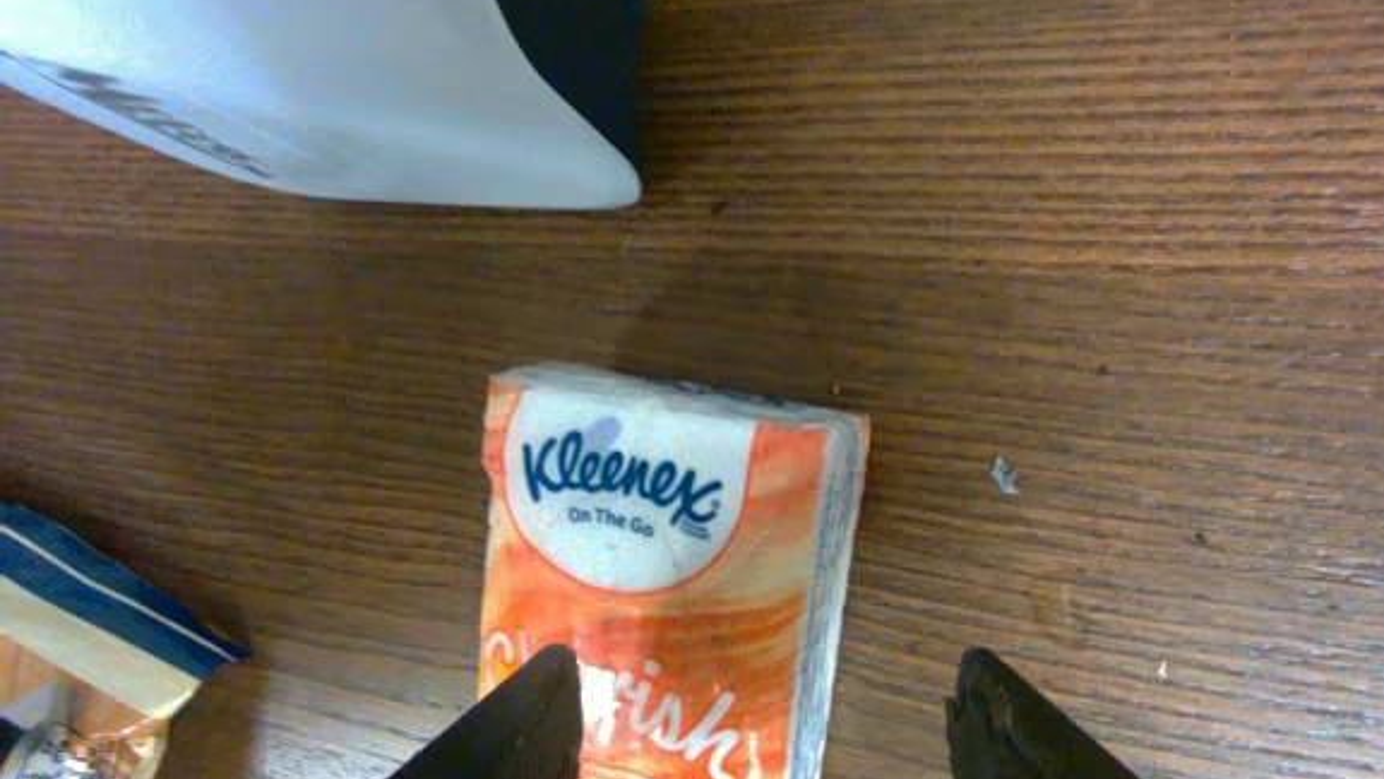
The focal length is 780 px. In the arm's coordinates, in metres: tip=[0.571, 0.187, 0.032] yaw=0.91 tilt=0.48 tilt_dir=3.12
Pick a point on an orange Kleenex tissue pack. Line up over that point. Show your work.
Orange Kleenex tissue pack: pixel (676, 486)
Where the gripper would land: (770, 676)
Offset right in the image ≈ -0.011 m
Offset up in the image ≈ 0.024 m
Image right, in the arm's axes = (cos(yaw), sin(yaw)) = (cos(0.91), sin(0.91)) = (0.614, 0.790)
Image up, in the arm's axes = (-sin(yaw), cos(yaw)) = (-0.790, 0.614)
Move = offset right × image right + offset up × image up = -0.011 × (0.614, 0.790) + 0.024 × (-0.790, 0.614) = (-0.026, 0.006) m
Target = tip + move = (0.571, 0.187) + (-0.026, 0.006) = (0.545, 0.193) m
Distance to move = √((-0.026)² + 0.006²) = 0.027 m
Already lined up (within 0.02 m)? 0.027 ≥ 0.02, so no
